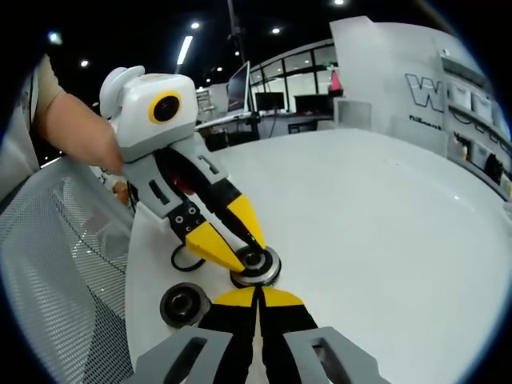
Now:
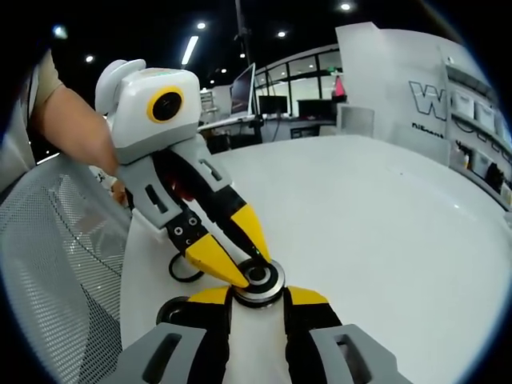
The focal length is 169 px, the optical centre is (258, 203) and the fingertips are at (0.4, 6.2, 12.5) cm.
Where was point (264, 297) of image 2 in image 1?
[259, 281]
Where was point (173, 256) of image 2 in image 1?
[175, 247]
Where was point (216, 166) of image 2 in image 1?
[213, 161]
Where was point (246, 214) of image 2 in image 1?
[242, 204]
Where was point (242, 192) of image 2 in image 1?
[238, 185]
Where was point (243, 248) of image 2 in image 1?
[240, 236]
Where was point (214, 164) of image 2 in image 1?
[212, 159]
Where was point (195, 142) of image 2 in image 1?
[193, 139]
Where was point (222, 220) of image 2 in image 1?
[219, 210]
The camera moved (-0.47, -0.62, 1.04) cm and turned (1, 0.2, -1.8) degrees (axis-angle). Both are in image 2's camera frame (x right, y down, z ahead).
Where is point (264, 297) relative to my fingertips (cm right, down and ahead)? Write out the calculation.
Same point in image 1: (259, 281)
Lens distortion: too large to triangulate
Estimated depth: about 10.7 cm
Right of the camera: about 0.4 cm
Down from the camera: about 6.7 cm
From the fingertips = (right, down, depth) - fingertips = (0.4, 6.7, 10.7) - (0.4, 6.2, 12.5) = (0.0, 0.5, -1.8) cm
Between the fingers? yes
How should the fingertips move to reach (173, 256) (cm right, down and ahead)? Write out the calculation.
Same point in image 1: (175, 247)
Lens distortion: too large to triangulate
Estimated depth: about 16.7 cm
Right of the camera: about -9.6 cm
Down from the camera: about 6.0 cm
From the fingertips = (right, down, depth) - fingertips = (-9.6, 6.0, 16.7) - (0.4, 6.2, 12.5) = (-10.0, -0.2, 4.2) cm
Between the fingers? no
